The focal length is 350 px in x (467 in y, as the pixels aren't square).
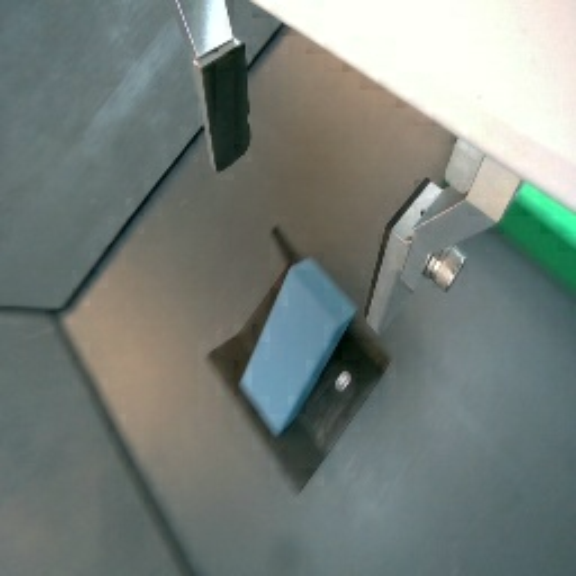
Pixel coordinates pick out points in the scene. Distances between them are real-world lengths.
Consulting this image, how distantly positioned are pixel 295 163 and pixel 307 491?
24.7 cm

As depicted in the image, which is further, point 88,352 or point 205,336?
point 88,352

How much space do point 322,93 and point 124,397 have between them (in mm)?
327

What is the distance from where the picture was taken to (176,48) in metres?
0.38

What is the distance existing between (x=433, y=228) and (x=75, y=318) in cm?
41.7

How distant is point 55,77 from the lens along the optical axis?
35.6 centimetres

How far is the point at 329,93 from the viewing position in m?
0.39

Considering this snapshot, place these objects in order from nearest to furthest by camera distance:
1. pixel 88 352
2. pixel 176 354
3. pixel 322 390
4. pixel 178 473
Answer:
pixel 322 390 < pixel 178 473 < pixel 176 354 < pixel 88 352

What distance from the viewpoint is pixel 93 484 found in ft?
1.07

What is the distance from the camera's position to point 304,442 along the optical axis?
30.8 centimetres

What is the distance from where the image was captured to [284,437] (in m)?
0.30

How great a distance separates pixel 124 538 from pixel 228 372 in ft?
0.48

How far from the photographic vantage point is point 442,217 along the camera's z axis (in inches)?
3.74

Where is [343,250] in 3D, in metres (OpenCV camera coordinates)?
(0.061, -0.028, 0.349)

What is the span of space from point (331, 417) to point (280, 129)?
0.779 feet

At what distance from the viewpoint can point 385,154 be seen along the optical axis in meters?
0.36

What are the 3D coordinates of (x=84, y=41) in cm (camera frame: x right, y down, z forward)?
(-20.2, -18.9, 35.6)

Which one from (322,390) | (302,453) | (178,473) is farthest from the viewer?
(178,473)

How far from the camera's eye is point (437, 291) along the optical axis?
0.32 m

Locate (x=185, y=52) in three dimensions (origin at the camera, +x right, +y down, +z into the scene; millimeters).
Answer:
(-106, -194, 384)

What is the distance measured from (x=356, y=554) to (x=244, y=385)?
5.65 inches

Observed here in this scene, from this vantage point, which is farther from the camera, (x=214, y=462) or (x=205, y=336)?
(x=205, y=336)

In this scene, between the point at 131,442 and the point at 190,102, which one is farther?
the point at 190,102
